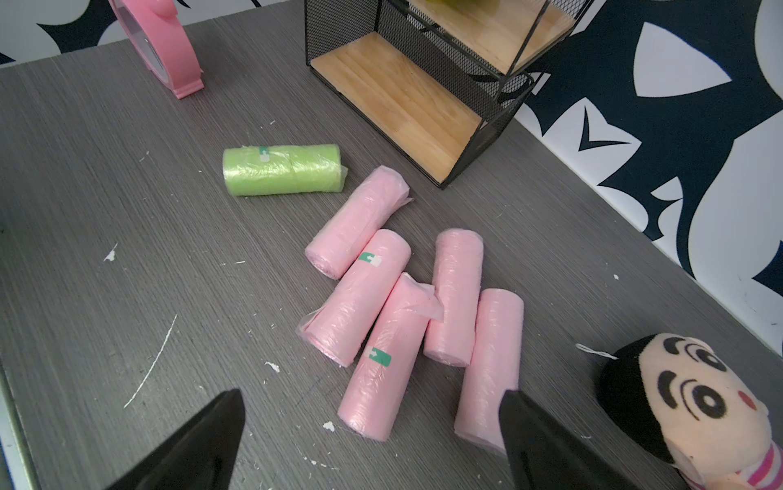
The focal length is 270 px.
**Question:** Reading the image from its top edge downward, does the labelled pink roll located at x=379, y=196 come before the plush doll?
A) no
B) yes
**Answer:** B)

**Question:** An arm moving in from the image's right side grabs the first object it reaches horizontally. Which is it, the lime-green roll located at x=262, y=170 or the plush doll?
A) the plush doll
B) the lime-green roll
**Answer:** A)

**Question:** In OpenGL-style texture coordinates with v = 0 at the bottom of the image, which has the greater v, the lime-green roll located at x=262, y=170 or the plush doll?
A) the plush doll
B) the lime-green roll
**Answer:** B)

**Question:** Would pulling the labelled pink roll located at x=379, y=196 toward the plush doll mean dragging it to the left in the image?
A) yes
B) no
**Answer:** B)

